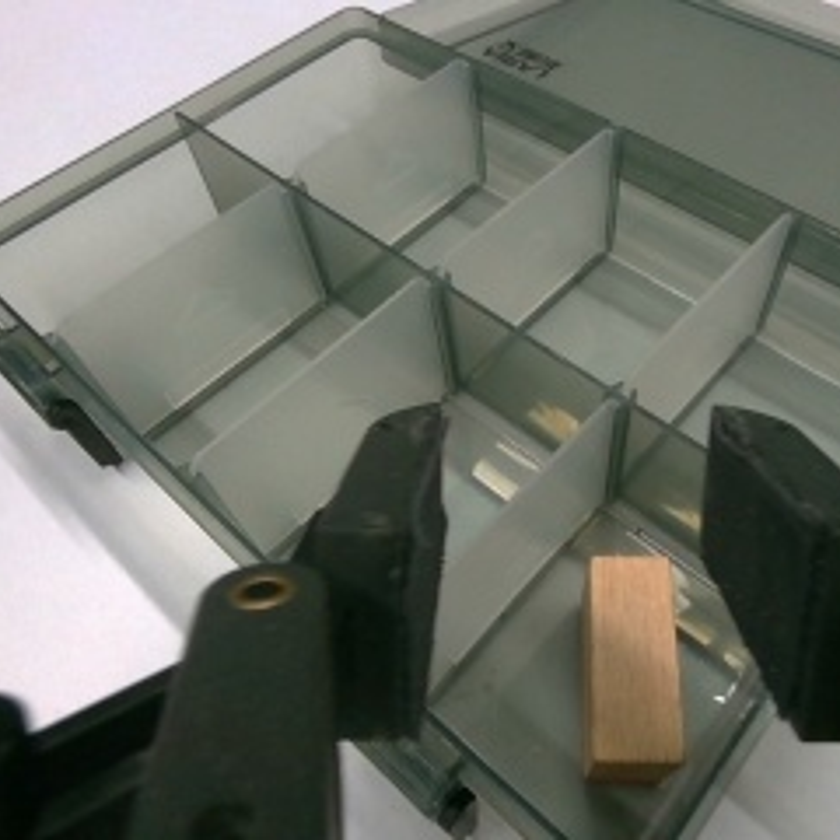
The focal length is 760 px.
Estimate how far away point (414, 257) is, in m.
0.22
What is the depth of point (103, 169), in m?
0.19
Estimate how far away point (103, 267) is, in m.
0.20
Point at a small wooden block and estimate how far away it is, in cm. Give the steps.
Pixel: (635, 715)
Endpoints: (586, 670), (677, 670)
Size in the image = 677 - 586 = 91 px
True size ~ 1.4 cm
Distance from the camera = focal length * true size / size in the image = 760 * 1.4 / 91 = 11.7 cm
